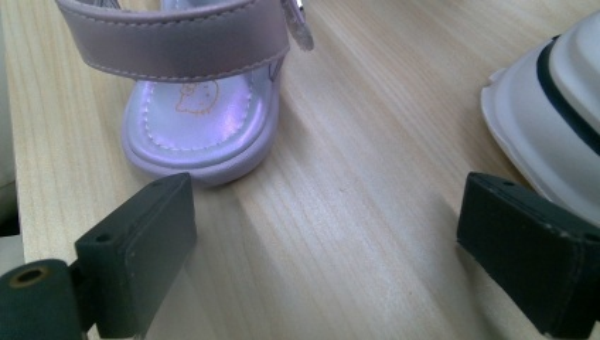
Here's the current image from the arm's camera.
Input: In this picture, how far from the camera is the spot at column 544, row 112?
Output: roughly 89 millimetres
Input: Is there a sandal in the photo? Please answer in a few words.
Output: Yes, there is.
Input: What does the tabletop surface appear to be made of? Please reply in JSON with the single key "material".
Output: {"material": "wood or wood-effect laminate"}
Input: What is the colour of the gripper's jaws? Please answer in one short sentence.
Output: The gripper's jaws are black.
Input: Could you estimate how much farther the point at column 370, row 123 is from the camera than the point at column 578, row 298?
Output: roughly 65 millimetres
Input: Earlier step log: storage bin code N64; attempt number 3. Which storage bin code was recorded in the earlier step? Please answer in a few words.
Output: Bin code N64.
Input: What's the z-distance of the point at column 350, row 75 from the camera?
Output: roughly 133 millimetres
